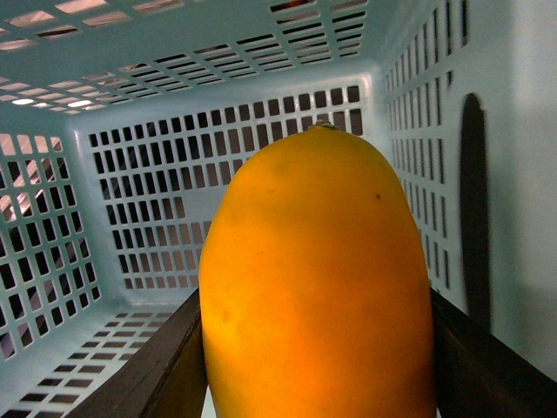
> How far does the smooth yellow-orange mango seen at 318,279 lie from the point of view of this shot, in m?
~0.069 m
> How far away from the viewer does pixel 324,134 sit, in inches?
~3.3 in
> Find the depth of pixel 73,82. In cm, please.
~24.7 cm
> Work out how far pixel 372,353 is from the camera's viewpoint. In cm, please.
~6.8 cm
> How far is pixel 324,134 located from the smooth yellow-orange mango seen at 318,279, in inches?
~1.4 in
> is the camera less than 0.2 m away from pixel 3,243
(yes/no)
No
